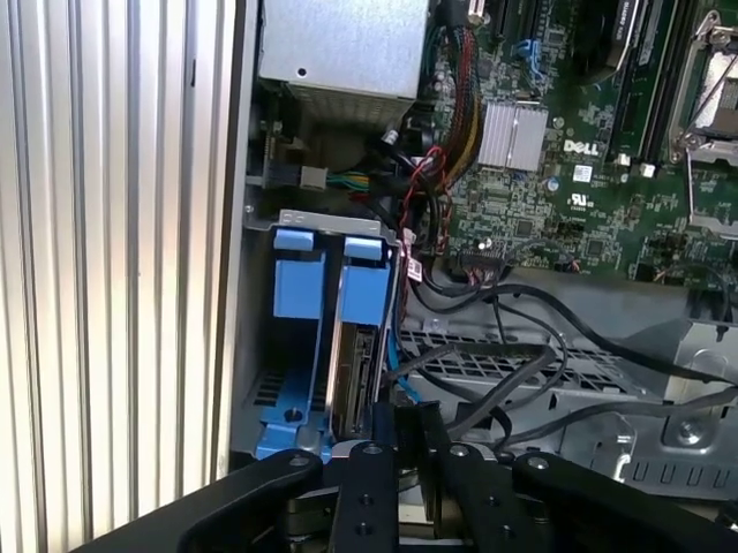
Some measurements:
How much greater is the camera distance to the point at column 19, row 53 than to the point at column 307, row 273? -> 11.0 cm farther.
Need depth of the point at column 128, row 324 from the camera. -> Depth: 35.8 cm.
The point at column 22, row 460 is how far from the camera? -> It's roughly 37.3 cm from the lens.
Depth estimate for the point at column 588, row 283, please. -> Its depth is about 36.7 cm.
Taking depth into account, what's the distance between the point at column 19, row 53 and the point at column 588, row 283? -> That's roughly 45.3 cm.
